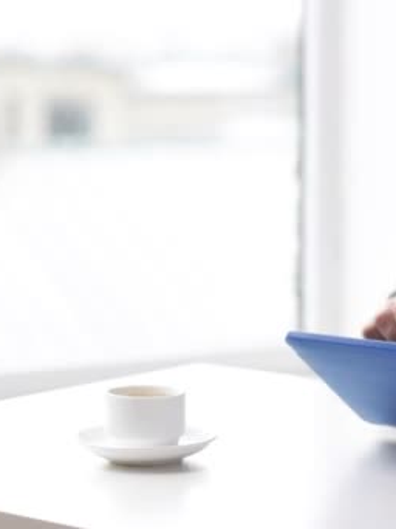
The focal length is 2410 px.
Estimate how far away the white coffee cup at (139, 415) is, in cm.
220.4
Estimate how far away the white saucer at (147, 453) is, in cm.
218.4
